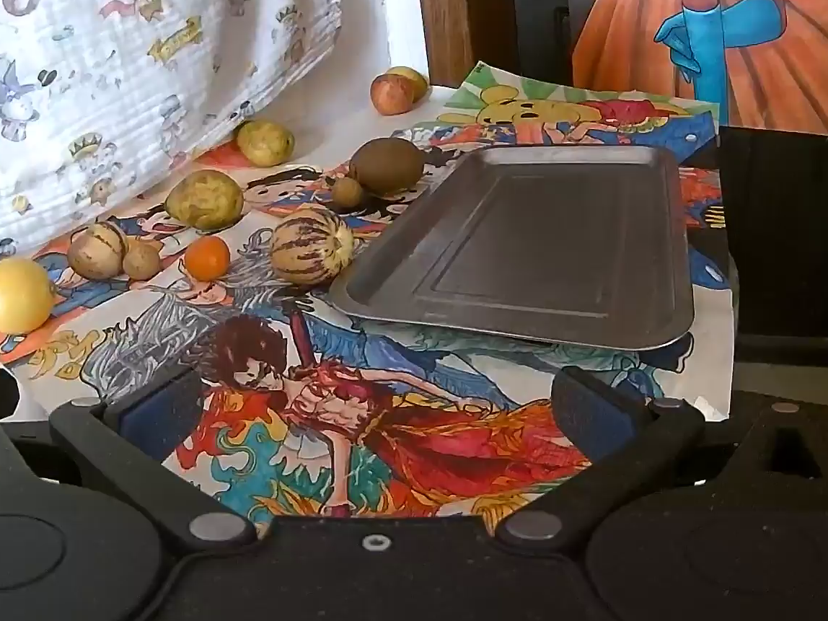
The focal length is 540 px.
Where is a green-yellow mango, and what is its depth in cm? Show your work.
Pixel: (203, 198)
Endpoints: (192, 227), (224, 173)
Span in pixels = sqrt((224 - 192)^2 + (227 - 173)^2) = 63 px
Real span: about 5.3 cm
Distance = focal length * real span / span in pixels = 540 * 5.3 / 63 = 45.4 cm
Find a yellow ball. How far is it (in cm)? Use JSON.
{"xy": [14, 294], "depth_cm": 30.6}
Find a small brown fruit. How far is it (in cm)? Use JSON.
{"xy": [142, 260], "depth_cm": 38.8}
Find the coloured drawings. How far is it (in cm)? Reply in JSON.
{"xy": [342, 415], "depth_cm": 23.8}
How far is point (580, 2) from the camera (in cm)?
86.3
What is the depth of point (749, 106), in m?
0.799
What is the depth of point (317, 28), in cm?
66.4
